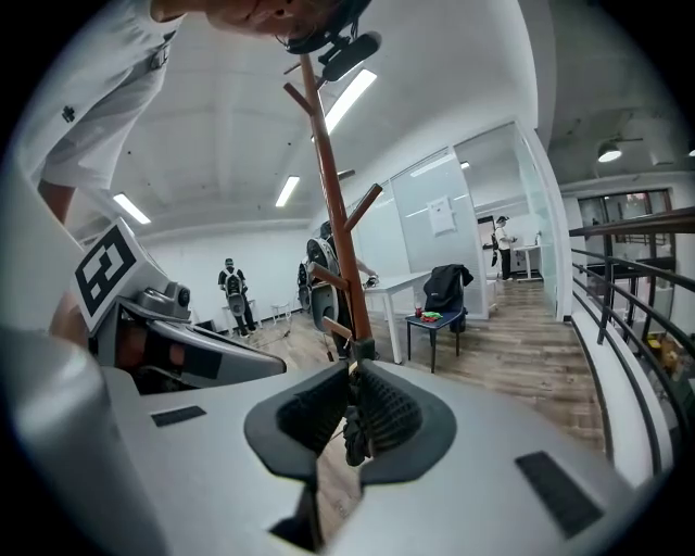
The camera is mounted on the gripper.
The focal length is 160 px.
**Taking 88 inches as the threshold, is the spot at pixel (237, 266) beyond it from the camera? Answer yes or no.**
yes

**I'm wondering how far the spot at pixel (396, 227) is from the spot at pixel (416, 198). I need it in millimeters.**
591 millimeters

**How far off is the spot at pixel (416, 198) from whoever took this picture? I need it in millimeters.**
2353 millimeters

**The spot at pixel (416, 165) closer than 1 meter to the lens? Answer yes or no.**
no

